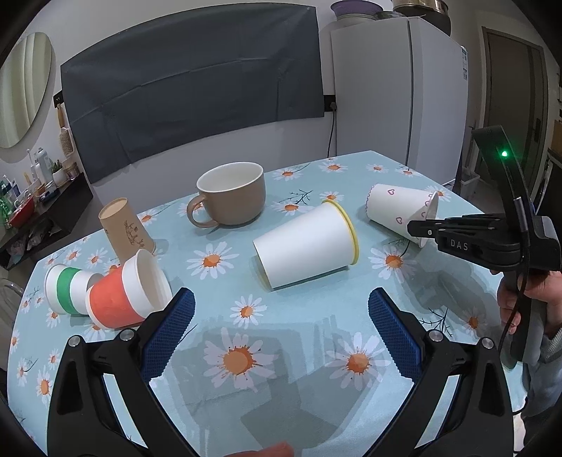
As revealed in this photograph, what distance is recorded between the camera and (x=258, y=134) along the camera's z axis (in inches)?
35.39

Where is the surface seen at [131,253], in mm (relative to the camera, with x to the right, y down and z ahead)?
(-209, 34, 250)

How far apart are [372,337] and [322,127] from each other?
1032 mm

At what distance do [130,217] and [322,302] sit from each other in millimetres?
264

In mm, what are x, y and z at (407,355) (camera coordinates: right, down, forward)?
(50, 50, 64)

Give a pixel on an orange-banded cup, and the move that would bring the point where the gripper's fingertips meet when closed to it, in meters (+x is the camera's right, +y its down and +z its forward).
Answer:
(123, 298), offset (-0.145, 0.029, 0.024)

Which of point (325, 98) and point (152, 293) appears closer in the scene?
point (152, 293)

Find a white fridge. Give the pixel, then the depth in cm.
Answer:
(397, 95), 59.8 cm

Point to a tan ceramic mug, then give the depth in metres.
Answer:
[231,193], 0.266 metres

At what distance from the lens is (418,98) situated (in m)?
0.522

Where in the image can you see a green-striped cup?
(67,288)

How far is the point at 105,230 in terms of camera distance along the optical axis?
0.223 m

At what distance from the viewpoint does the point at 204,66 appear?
0.634 metres

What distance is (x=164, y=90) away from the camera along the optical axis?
62.6 centimetres

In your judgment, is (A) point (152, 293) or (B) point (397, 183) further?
(B) point (397, 183)

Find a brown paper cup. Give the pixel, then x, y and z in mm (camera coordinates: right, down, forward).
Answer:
(125, 228), at (-207, -1, 235)

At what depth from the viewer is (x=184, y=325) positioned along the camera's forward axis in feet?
0.314

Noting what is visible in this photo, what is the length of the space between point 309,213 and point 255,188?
101 mm

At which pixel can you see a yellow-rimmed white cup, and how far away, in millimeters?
(305, 242), 197 millimeters

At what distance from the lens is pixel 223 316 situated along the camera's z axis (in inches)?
7.87

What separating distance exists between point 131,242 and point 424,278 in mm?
376

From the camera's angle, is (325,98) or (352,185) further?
(325,98)

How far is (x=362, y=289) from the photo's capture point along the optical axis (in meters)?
0.211
